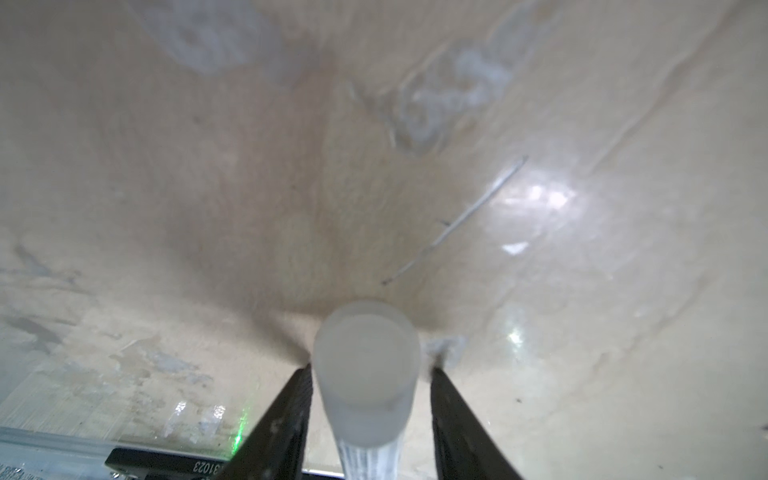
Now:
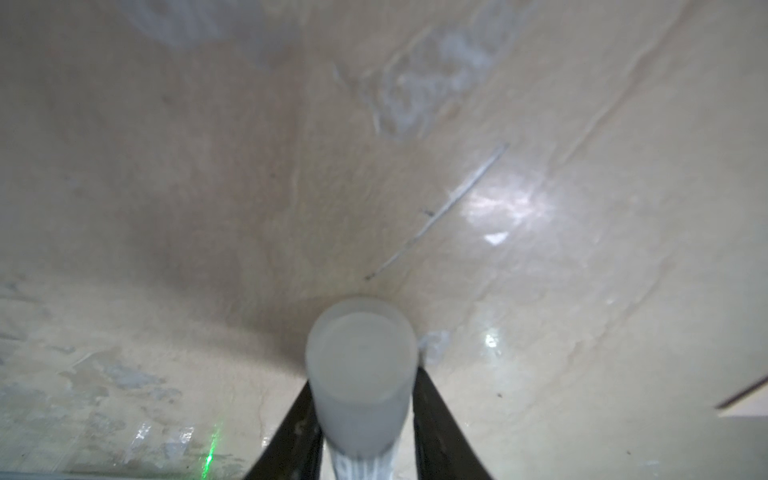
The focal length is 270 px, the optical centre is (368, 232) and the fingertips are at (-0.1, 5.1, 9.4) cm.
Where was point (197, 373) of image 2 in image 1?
[226, 362]
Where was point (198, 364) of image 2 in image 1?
[228, 354]
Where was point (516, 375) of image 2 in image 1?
[536, 381]
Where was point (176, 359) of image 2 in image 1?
[208, 349]
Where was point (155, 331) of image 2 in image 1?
[190, 323]
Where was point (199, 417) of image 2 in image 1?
[229, 401]
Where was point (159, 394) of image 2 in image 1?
[193, 379]
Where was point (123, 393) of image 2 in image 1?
[162, 375]
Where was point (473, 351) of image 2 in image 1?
[490, 356]
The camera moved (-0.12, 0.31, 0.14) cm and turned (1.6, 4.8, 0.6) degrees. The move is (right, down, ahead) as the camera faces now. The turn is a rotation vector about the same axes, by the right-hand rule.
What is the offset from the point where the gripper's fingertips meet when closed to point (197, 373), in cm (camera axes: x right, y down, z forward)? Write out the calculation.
Match in image 1: (226, 362)
Lens distortion: small
Without the rotation = (226, 362) rotated by (-1.6, -4.8, -0.6) degrees = (195, 380)
Shift in y = 380 - 373 = 7 px, too small to triangulate
Depth ≈ 9.3 cm
Right of the camera ≈ -5.9 cm
Down from the camera ≈ 4.6 cm
Offset = (right, down, depth) - fingertips = (-5.9, 4.6, 9.3) - (-0.1, 5.1, 9.4) = (-5.8, -0.5, -0.1) cm
Is that point where the fingertips would close? no
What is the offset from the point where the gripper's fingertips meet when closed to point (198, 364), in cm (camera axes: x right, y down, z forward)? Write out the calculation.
Match in image 1: (228, 354)
Lens distortion: small
Without the rotation = (228, 354) rotated by (-1.6, -4.8, -0.6) degrees = (197, 371)
Shift in y = 371 - 364 = 7 px, too small to triangulate
Depth ≈ 8.8 cm
Right of the camera ≈ -5.6 cm
Down from the camera ≈ 4.1 cm
Offset = (right, down, depth) - fingertips = (-5.6, 4.1, 8.8) - (-0.1, 5.1, 9.4) = (-5.5, -1.0, -0.6) cm
Is that point where the fingertips would close? no
